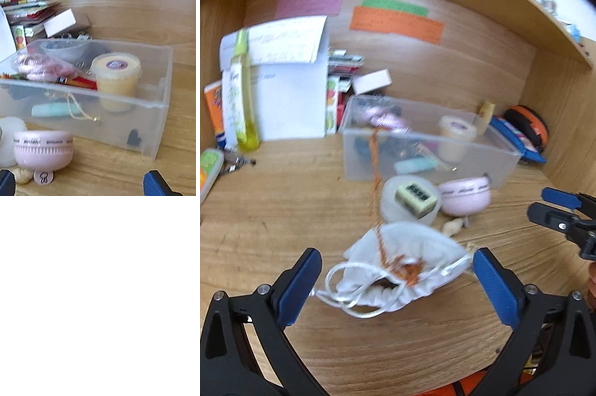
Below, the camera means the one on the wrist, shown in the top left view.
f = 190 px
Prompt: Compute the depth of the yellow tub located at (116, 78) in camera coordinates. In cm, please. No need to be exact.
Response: 23 cm

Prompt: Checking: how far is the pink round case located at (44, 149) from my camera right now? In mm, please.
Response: 171 mm

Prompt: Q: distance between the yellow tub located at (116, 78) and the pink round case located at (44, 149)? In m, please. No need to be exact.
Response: 0.12 m

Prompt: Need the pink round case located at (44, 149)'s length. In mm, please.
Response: 58 mm

